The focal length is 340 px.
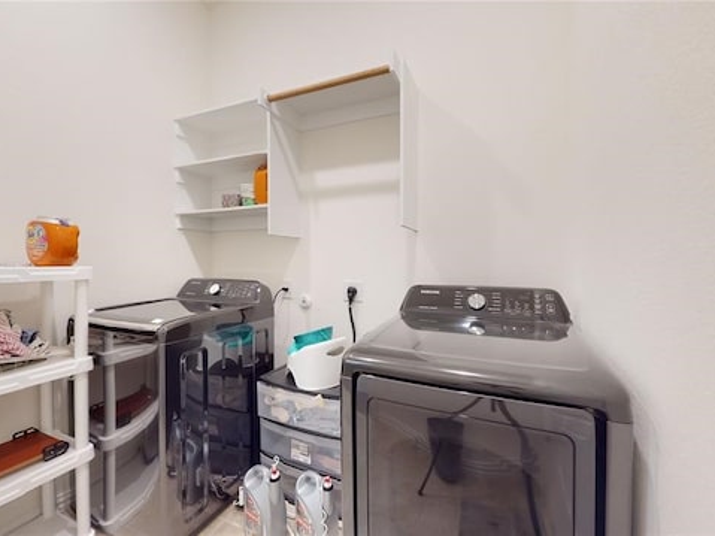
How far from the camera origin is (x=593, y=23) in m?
1.00

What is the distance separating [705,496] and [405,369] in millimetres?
500

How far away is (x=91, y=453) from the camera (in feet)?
4.09

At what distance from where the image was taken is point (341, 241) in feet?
5.78

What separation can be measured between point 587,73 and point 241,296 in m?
1.69

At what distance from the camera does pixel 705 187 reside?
1.57 ft

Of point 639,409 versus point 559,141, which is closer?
point 639,409

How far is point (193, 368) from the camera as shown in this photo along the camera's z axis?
136cm

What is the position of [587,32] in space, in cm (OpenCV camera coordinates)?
(74, -76, 106)

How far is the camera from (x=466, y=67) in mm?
1493

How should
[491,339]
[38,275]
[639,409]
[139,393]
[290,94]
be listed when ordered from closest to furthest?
[639,409]
[491,339]
[38,275]
[139,393]
[290,94]

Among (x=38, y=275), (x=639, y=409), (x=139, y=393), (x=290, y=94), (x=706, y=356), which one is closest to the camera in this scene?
(x=706, y=356)

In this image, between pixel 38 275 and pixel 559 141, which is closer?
pixel 38 275

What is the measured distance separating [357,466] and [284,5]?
7.48 feet

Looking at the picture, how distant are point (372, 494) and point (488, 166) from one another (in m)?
1.30

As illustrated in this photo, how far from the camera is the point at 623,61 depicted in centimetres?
76

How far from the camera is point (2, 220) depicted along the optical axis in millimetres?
1320

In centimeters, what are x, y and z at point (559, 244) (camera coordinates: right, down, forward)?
(82, -10, 134)

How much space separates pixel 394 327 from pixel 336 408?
0.44 m

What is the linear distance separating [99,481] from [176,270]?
1.03 meters

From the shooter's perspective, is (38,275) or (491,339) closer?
(491,339)

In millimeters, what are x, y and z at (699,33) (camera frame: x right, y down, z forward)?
(512, -350, 487)

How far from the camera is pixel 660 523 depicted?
597 millimetres
